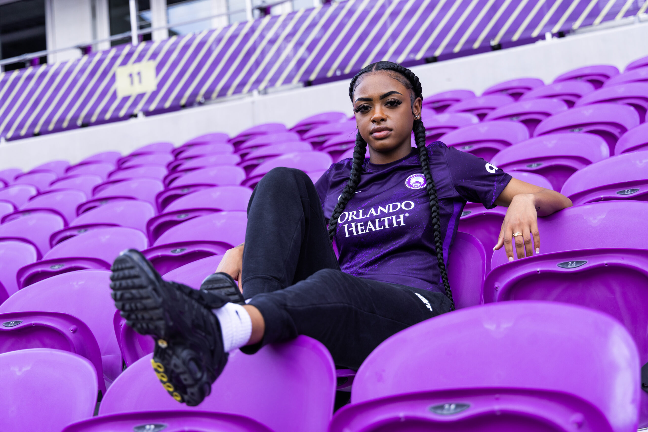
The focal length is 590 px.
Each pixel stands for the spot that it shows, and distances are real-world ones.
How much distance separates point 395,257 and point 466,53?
4.89 meters

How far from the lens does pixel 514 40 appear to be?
5.93 m

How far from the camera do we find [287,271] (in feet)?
4.85

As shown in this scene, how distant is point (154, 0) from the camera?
406 inches

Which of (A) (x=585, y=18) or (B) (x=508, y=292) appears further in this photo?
(A) (x=585, y=18)

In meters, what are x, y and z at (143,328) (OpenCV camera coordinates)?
(-0.31, 0.20, 1.02)

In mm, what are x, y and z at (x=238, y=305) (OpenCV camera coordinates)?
(-170, 180, 1180)

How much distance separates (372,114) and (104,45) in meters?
10.3

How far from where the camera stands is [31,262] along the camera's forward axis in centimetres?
256

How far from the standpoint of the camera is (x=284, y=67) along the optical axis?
668cm

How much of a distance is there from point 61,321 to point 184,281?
0.37m

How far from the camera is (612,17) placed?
5652 mm

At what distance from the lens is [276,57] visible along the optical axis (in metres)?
6.71

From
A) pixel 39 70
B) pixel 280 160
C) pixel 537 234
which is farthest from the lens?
pixel 39 70

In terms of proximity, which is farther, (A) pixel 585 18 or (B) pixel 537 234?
(A) pixel 585 18

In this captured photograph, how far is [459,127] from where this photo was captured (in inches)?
140

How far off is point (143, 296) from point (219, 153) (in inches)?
150

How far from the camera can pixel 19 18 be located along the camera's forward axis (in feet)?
37.9

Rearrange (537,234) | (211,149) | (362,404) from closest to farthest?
(362,404) → (537,234) → (211,149)

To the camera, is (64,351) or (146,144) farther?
(146,144)

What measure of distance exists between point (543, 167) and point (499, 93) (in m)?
2.47

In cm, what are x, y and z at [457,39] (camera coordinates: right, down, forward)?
(138, -183, 612)

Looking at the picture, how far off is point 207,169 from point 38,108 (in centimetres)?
508
